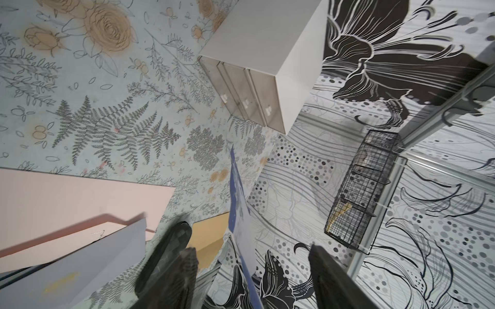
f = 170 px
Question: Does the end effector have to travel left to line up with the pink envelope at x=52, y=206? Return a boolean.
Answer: true

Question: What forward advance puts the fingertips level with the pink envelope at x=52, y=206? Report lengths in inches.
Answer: 4 inches

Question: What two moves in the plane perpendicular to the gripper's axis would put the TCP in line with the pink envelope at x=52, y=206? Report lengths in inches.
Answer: left: 9 inches, down: 2 inches

